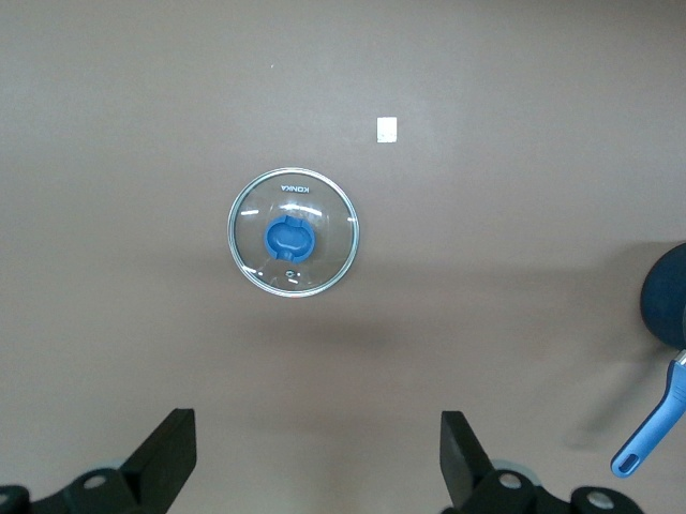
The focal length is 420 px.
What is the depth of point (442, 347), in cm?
59.0
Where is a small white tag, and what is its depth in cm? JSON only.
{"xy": [387, 125], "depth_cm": 52.3}
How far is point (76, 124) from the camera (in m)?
0.52
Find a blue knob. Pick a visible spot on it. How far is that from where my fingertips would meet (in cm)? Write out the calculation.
Where the fingertips would meet: at (320, 418), depth ≈ 16.4 cm
Blue knob: at (289, 236), depth ≈ 51.8 cm
Ahead = object depth − fingertip depth = 51.8 − 16.4 = 35.4 cm
Right of the fingertips ≈ -6.0 cm
Down from the fingertips ≈ -9.4 cm
Straight-line distance = √(ahead² + right² + down²) = √(35.4² + (-6.0)² + (-9.4)²) = 37.1 cm
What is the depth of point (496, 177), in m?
0.54
